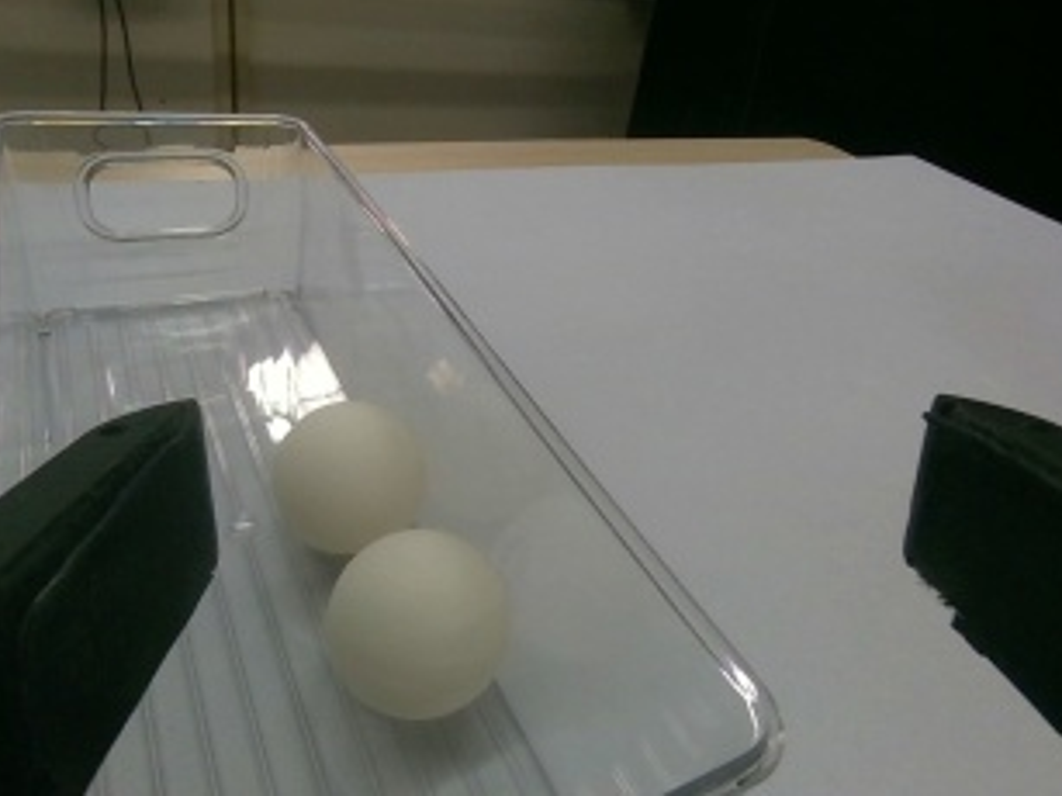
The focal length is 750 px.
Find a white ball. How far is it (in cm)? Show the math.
Pixel: (416, 621)
Opposite edges: (351, 691), (484, 559)
Size in the image = sqrt((484 - 351)**2 + (691 - 559)**2) = 187 px
Real size ~ 3.9 cm
Distance = focal length * real size / size in the image = 750 * 3.9 / 187 = 15.6 cm
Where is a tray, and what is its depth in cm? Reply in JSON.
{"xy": [202, 271], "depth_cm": 29.8}
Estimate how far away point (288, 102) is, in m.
1.463
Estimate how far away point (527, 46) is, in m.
1.619
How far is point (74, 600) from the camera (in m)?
0.061
